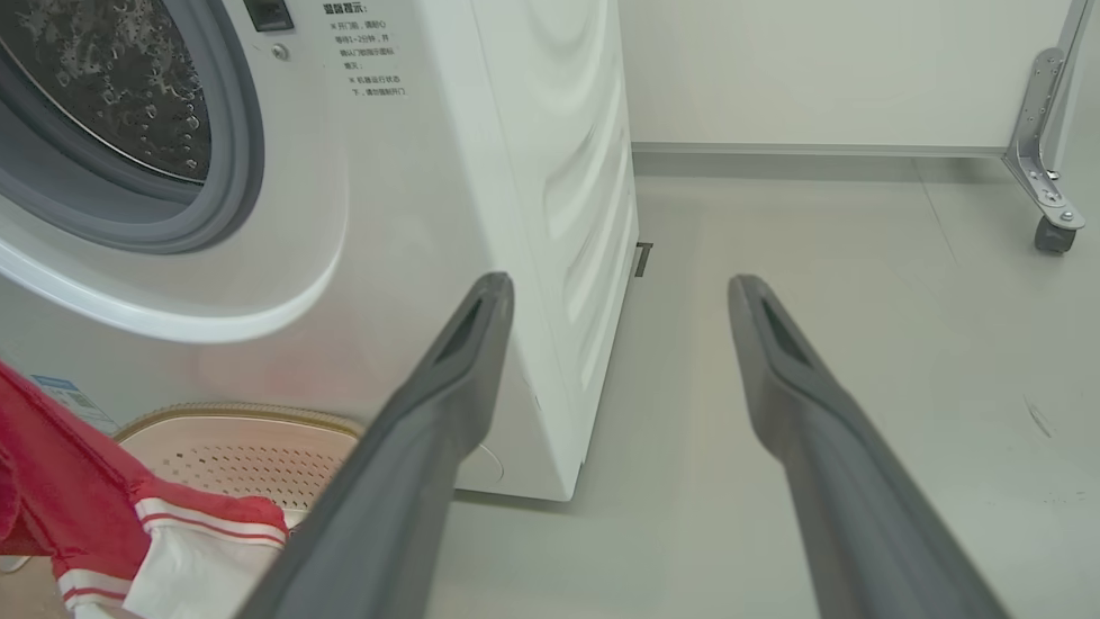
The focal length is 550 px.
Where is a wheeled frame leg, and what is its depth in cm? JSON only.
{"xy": [1062, 221], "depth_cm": 70.3}
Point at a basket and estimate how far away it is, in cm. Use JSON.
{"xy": [236, 449], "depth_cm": 50.5}
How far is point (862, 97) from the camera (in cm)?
81.1
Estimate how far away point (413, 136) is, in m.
0.281
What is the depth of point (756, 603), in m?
0.445
